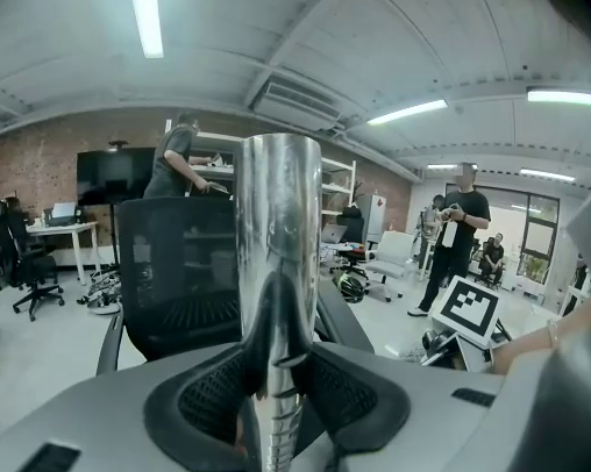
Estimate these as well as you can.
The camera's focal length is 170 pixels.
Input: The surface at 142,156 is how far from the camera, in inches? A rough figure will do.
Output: 71 inches.
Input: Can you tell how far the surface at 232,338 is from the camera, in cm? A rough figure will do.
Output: 60 centimetres.
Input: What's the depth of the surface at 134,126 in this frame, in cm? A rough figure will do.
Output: 194 centimetres.
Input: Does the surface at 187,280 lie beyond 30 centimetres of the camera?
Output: Yes.
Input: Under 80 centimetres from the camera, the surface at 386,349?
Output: No.
